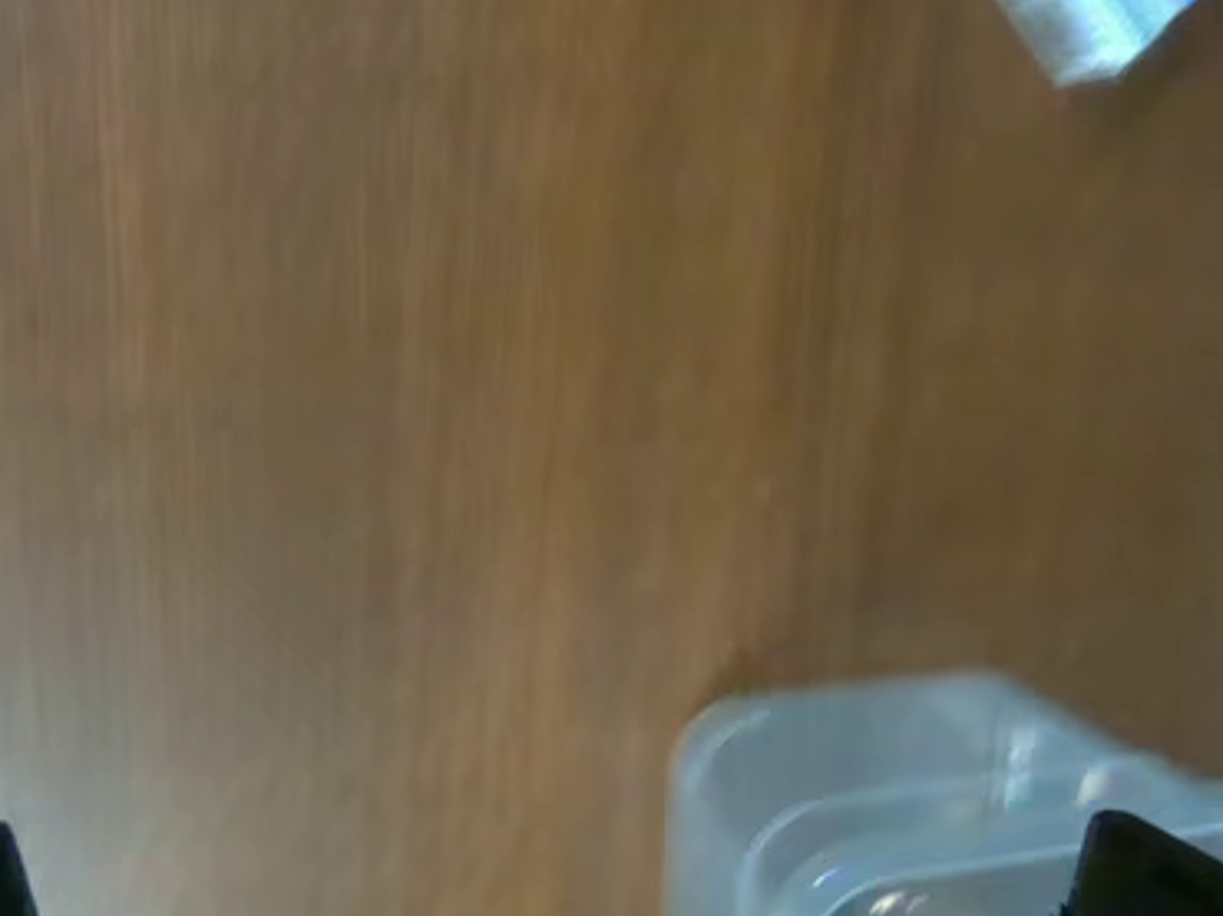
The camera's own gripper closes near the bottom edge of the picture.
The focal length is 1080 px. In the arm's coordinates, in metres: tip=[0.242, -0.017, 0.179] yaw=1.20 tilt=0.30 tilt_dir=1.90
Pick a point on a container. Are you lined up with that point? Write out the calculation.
Container: at (884, 805)
Where the gripper would land: (387, 434)
Offset right in the image ≈ 0.097 m
Offset up in the image ≈ -0.065 m
Image right, in the arm's axes = (cos(yaw), sin(yaw)) = (cos(1.20), sin(1.20)) = (0.362, 0.932)
Image up, in the arm's axes = (-sin(yaw), cos(yaw)) = (-0.932, 0.362)
Move = offset right × image right + offset up × image up = 0.097 × (0.362, 0.932) + (-0.065) × (-0.932, 0.362) = (0.096, 0.067) m
New position = tip + move = (0.242, -0.017) + (0.096, 0.067) = (0.338, 0.050) m
Distance to move = √(0.096² + 0.067²) = 0.117 m
Lined up (within 0.02 m)? 0.117 ≥ 0.02, so no
